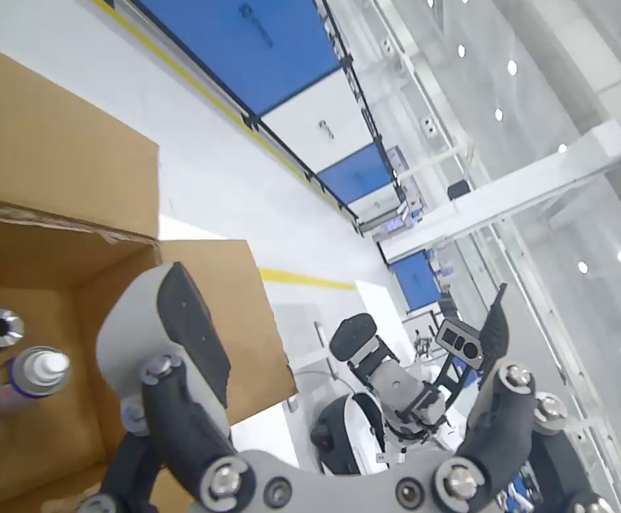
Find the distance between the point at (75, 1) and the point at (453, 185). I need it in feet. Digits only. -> 18.7
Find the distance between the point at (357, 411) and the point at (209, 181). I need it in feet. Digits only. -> 5.7
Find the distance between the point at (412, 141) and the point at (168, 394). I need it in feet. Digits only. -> 20.7
